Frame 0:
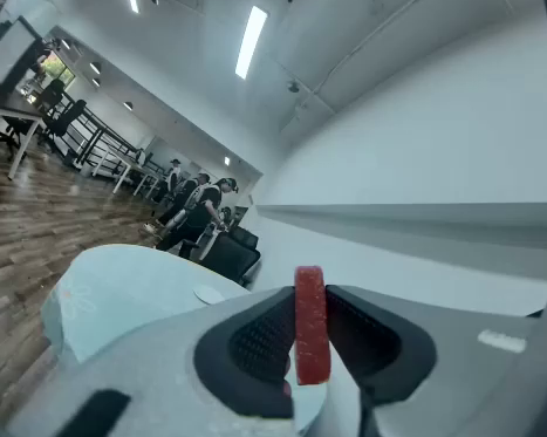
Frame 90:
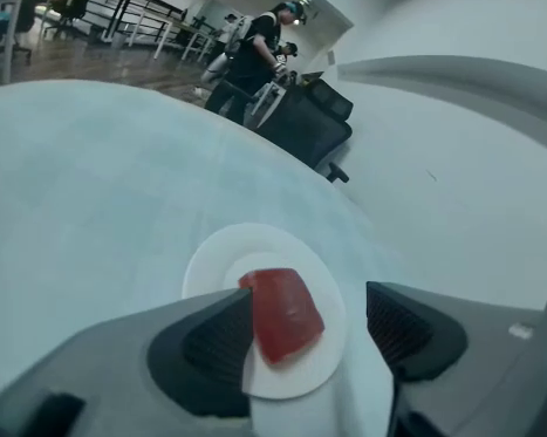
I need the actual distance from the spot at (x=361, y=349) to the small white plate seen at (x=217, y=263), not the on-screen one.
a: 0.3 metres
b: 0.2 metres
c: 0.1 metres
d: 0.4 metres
b
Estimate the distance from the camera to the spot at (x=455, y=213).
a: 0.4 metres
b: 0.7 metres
a
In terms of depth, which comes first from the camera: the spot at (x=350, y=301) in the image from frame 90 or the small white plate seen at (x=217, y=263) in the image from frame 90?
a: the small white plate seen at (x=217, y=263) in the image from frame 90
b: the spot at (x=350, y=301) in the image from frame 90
a
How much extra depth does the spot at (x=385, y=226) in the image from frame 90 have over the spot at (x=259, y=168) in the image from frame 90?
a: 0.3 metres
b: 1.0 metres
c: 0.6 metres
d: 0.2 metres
a
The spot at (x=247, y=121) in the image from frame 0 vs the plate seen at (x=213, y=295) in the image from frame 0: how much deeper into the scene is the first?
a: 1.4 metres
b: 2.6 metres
b
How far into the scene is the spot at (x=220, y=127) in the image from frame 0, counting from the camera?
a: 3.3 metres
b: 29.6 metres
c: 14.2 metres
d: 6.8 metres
a
